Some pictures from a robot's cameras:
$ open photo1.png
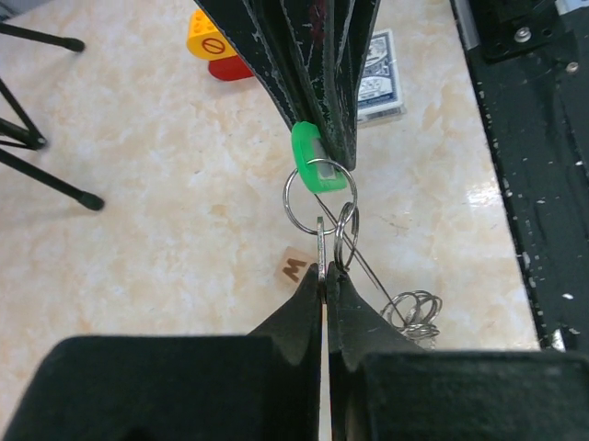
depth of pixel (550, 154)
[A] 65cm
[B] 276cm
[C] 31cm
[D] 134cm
[C]
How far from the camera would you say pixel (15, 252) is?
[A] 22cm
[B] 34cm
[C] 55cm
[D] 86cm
[C]
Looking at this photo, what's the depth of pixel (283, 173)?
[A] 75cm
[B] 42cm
[B]
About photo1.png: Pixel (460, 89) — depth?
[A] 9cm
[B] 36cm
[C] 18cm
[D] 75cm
[B]
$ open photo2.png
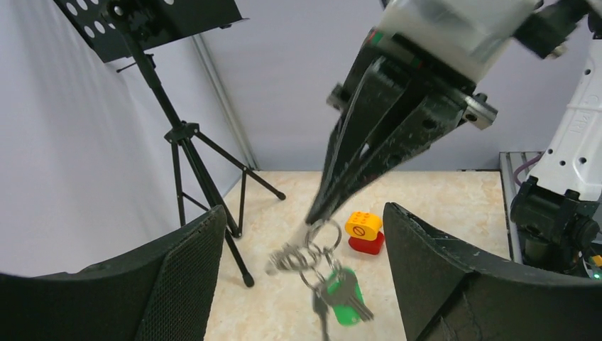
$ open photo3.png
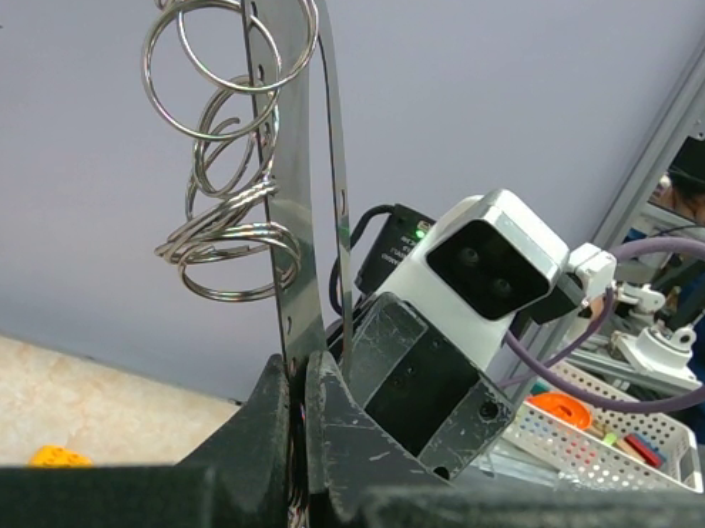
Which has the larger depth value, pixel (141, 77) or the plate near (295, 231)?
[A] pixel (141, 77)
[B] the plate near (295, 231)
[A]
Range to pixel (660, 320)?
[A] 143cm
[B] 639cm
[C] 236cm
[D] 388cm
[A]
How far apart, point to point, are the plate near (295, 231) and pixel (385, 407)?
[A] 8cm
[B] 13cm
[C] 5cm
[B]
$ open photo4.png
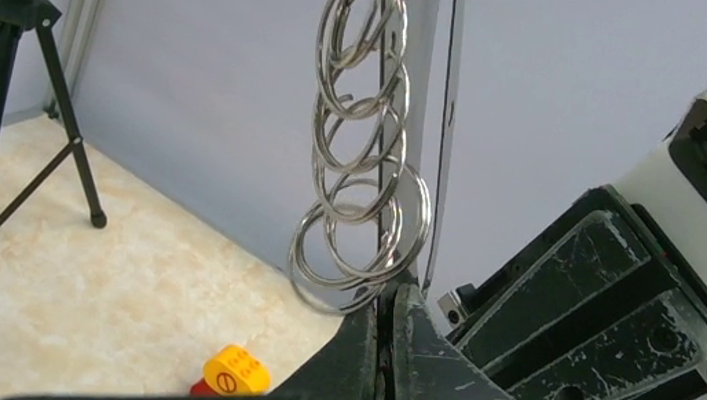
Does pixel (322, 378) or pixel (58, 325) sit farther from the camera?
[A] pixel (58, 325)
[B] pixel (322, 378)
[A]
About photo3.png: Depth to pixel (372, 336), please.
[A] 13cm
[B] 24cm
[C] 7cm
[B]
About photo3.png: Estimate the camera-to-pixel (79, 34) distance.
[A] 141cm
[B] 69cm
[B]
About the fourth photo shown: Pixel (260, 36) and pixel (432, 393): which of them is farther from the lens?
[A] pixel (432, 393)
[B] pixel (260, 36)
[B]
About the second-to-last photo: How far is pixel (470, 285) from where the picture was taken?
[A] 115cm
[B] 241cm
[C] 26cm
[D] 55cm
[C]
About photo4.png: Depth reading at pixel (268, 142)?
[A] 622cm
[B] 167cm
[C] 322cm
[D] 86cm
[D]
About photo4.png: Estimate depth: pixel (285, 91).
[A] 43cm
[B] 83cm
[B]
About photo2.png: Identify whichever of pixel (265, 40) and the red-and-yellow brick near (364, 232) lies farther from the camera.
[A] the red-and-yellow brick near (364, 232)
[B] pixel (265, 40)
[B]
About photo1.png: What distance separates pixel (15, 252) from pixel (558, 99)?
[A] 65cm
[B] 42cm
[A]
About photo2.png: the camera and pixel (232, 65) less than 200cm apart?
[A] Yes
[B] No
[A]
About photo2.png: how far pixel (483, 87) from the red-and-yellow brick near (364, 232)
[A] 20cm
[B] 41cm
[B]
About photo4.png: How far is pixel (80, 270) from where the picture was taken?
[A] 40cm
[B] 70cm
[B]
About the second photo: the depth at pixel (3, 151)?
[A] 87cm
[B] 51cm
[B]
